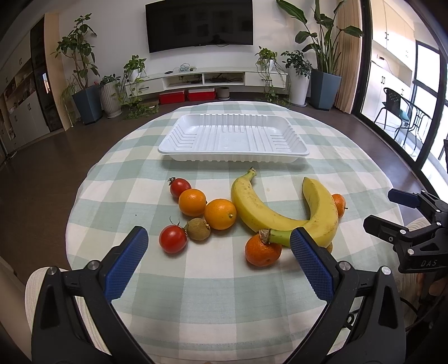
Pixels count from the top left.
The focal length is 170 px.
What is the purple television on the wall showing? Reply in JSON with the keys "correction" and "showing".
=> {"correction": "The television is black, not purple", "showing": "nothing, the screen is dark"}
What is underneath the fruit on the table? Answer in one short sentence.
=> The fruit is lying on a checked tablecloth.
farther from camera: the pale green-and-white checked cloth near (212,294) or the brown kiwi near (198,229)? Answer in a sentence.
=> Comparing how far the pale green-and-white checked cloth near (212,294) and the brown kiwi near (198,229) are from the camera, the farther is the brown kiwi.
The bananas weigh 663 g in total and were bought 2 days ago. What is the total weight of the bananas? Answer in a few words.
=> 663 g
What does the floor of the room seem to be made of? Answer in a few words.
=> Dark wood or wood-look boards
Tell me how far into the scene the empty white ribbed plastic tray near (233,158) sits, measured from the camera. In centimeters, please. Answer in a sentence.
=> Measured from the camera, the empty white ribbed plastic tray near (233,158) is 32.1 centimetres away.
